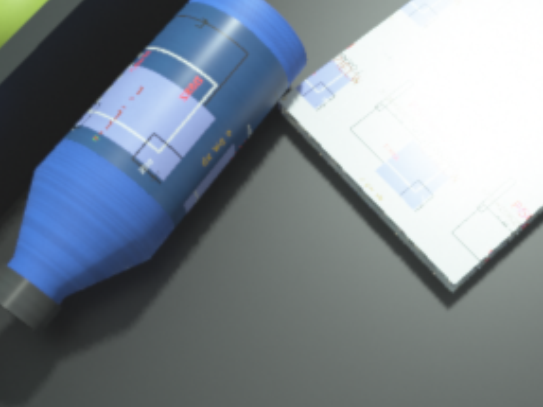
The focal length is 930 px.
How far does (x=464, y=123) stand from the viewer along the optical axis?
424 mm

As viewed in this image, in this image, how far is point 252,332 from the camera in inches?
16.17

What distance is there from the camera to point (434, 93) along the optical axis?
432 millimetres

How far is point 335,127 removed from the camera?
430 millimetres

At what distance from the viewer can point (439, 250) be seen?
0.402m

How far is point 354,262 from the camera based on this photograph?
1.370 feet
